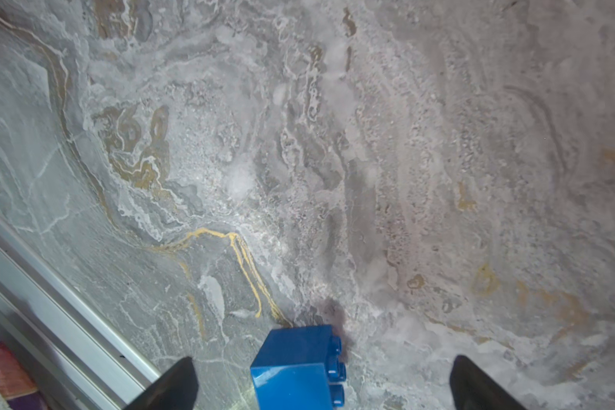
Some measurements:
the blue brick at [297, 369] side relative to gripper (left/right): left
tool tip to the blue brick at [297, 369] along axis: 0.02 meters
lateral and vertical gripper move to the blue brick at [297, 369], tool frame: left by 0.01 meters / down by 0.03 meters
